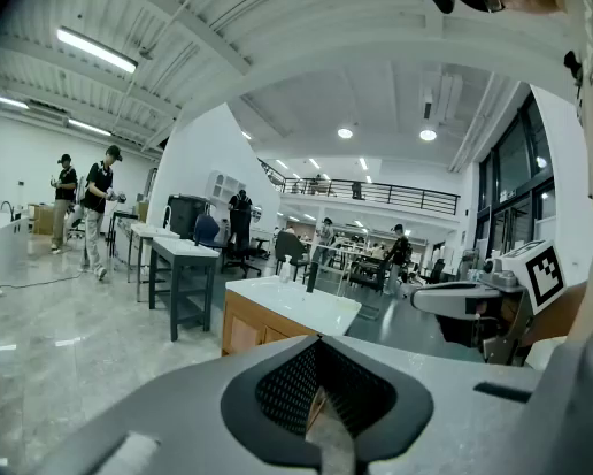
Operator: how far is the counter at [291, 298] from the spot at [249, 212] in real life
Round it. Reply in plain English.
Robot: The Euclidean distance from the spot at [249, 212] to the counter at [291, 298] measures 2.1 meters.
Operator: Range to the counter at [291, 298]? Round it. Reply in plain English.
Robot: Relative to the camera, the counter at [291, 298] sits at a depth of 0.9 meters.
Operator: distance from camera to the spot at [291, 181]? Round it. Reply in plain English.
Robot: From where the picture was taken, the spot at [291, 181] is about 8.2 meters away.
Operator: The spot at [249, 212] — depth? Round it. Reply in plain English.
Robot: Measured from the camera, the spot at [249, 212] is 2.7 meters away.
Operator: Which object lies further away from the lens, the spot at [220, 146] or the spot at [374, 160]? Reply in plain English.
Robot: Looking at the spot at [220, 146] and the spot at [374, 160], the one further back is the spot at [374, 160].
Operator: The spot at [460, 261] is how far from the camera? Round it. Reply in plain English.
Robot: The depth of the spot at [460, 261] is 3.7 meters.
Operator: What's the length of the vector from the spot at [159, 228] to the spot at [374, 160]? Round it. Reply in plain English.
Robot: The 3D distance between the spot at [159, 228] and the spot at [374, 160] comes to 7.7 meters.
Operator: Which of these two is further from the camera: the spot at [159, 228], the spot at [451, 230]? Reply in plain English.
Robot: Out of the spot at [159, 228] and the spot at [451, 230], the one further from the camera is the spot at [451, 230].
